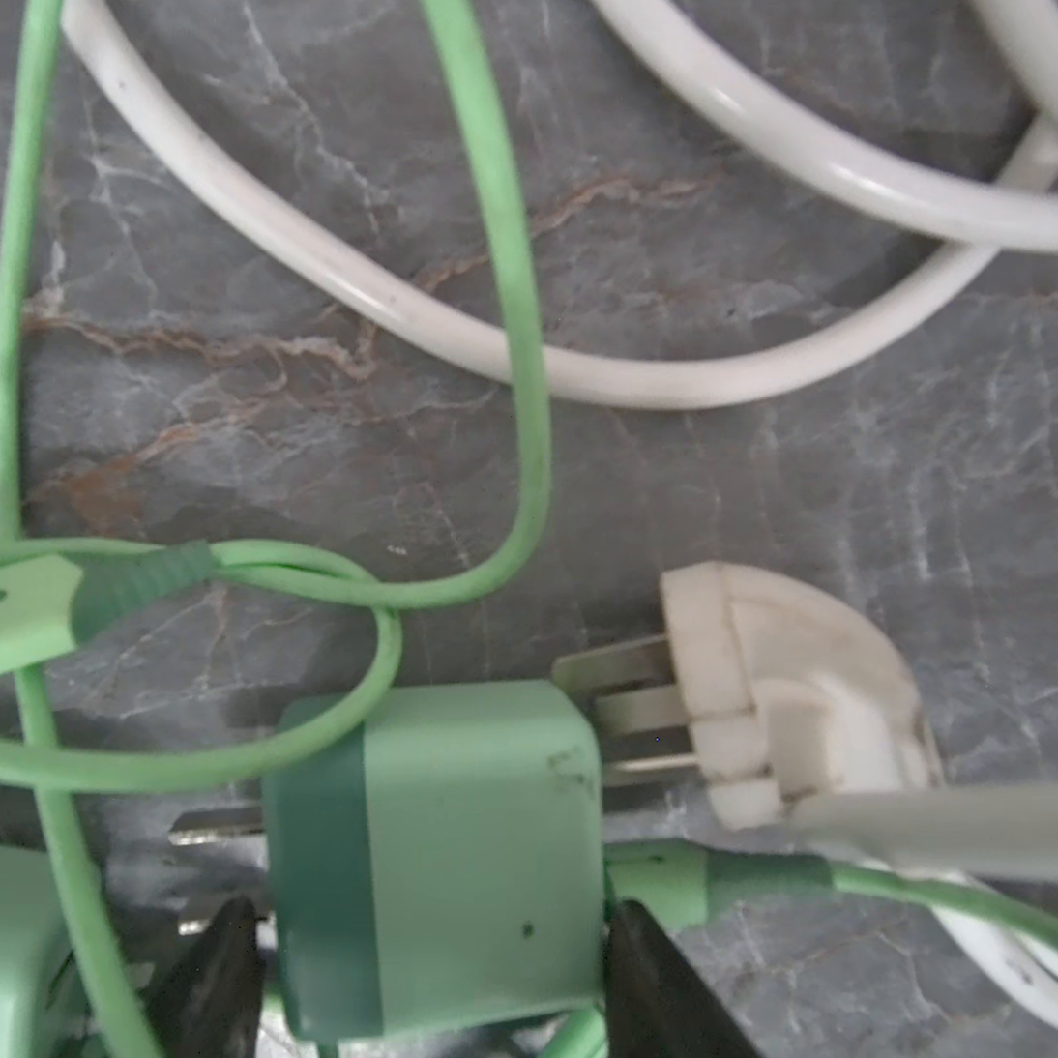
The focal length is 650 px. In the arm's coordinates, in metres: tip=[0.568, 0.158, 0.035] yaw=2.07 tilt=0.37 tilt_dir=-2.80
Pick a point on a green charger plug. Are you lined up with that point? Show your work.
Green charger plug: pixel (438, 848)
Where the gripper would land: (427, 927)
Offset right in the picture ≈ 0.001 m
Offset up in the picture ≈ 0.015 m
Picture right, in the arm's axes = (cos(yaw), sin(yaw)) = (cos(2.07), sin(2.07)) = (-0.479, 0.878)
Picture up, in the arm's axes = (-sin(yaw), cos(yaw)) = (-0.878, -0.479)
Move = offset right * picture right + offset up * picture up = 0.001 * (-0.479, 0.878) + 0.015 * (-0.878, -0.479) = (-0.014, -0.006) m
Goal = tip + move = (0.568, 0.158) + (-0.014, -0.006) = (0.554, 0.152) m
Distance to move = sqrt((-0.014)^2 + (-0.006)^2) = 0.015 m
Lined up (within 0.02 m)? 0.015 < 0.02, so yes
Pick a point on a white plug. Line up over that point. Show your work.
White plug: pixel (781, 679)
Where the gripper would land: (427, 927)
Offset right in the picture ≈ 0.043 m
Offset up in the picture ≈ 0.037 m
Picture right, in the arm's axes = (cos(yaw), sin(yaw)) = (cos(2.07), sin(2.07)) = (-0.479, 0.878)
Picture up, in the arm's axes = (-sin(yaw), cos(yaw)) = (-0.878, -0.479)
Move = offset right * picture right + offset up * picture up = 0.043 * (-0.479, 0.878) + 0.037 * (-0.878, -0.479) = (-0.053, 0.020) m
Goal = tip + move = (0.568, 0.158) + (-0.053, 0.020) = (0.515, 0.178) m
Distance to move = sqrt((-0.053)^2 + 0.020^2) = 0.057 m
Lined up already (within 0.02 m)? 0.057 >= 0.02, so no
